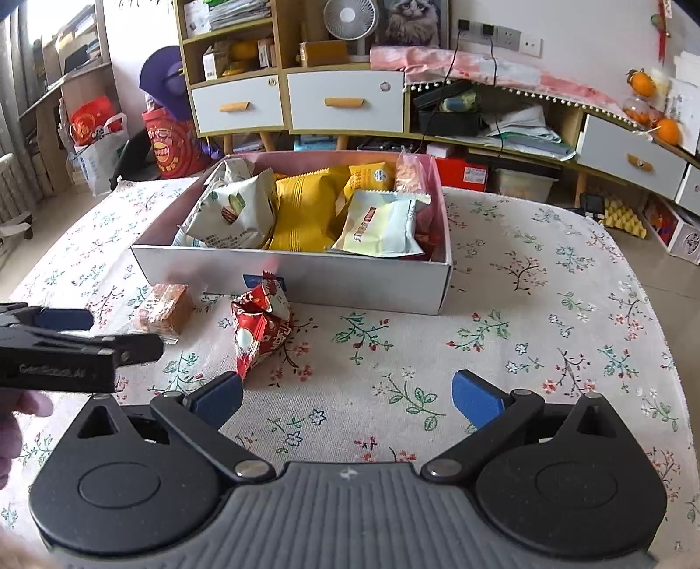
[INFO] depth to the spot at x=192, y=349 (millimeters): 212
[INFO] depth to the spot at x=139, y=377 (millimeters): 197
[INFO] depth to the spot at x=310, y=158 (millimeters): 353
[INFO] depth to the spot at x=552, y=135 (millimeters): 766
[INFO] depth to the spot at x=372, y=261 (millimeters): 201
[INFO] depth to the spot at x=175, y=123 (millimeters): 1080
